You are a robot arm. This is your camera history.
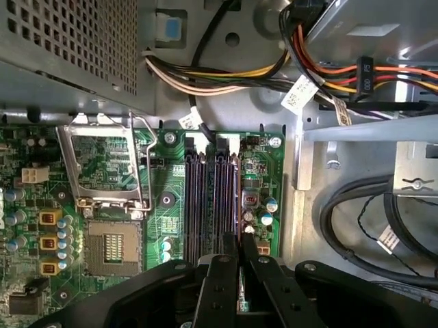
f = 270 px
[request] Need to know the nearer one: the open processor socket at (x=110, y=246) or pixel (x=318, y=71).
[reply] pixel (x=318, y=71)
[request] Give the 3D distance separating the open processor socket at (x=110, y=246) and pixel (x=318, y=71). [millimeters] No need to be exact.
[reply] 179 millimeters
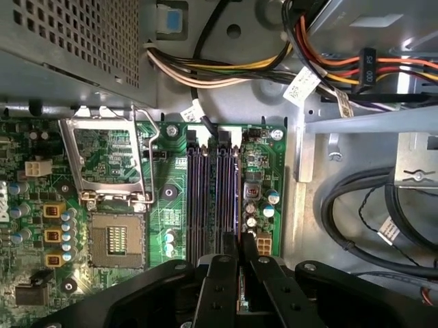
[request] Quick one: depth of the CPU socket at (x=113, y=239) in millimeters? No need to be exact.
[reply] 195 millimeters
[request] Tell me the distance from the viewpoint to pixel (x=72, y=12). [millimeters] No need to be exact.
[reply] 84 millimeters
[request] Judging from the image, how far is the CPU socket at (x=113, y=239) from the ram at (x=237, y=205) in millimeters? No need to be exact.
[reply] 94 millimeters
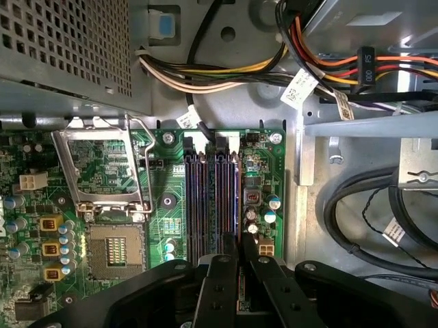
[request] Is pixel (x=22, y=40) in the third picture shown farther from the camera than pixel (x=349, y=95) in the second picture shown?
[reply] no
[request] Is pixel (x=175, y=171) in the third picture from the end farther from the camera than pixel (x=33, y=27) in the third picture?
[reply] yes
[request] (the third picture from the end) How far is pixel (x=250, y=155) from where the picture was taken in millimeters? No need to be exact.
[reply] 186 millimeters
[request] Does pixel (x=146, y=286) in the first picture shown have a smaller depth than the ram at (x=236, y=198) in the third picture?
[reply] yes
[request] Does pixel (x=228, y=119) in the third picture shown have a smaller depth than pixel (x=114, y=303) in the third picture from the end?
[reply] no
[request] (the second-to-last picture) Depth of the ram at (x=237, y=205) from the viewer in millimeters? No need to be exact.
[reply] 179 millimeters
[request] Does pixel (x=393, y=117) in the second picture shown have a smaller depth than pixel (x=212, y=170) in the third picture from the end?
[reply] yes
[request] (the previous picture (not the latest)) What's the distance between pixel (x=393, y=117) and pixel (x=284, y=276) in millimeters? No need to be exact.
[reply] 68 millimeters
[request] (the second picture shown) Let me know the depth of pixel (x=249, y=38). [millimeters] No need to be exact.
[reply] 187 millimeters
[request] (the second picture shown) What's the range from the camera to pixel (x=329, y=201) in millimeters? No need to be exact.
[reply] 198 millimeters
